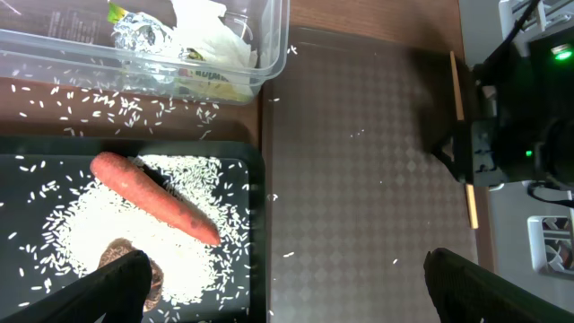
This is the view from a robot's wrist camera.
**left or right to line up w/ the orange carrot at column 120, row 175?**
Left, no doubt.

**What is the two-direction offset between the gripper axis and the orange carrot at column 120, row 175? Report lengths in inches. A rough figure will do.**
You'd move 6 inches left and 2 inches down.

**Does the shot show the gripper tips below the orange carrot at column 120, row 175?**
Yes.

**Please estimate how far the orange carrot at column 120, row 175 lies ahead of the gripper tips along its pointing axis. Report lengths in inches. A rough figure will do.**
The orange carrot at column 120, row 175: 6 inches.

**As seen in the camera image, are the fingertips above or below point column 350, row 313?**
In the camera image, the fingertips are above point column 350, row 313.

